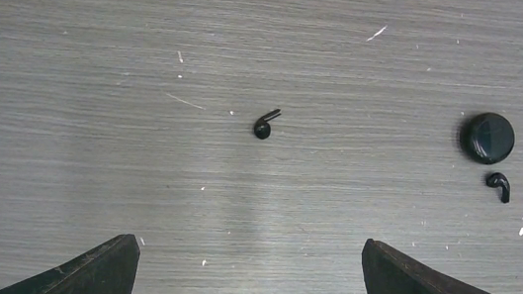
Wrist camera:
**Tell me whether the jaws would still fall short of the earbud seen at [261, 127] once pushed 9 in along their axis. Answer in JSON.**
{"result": false}

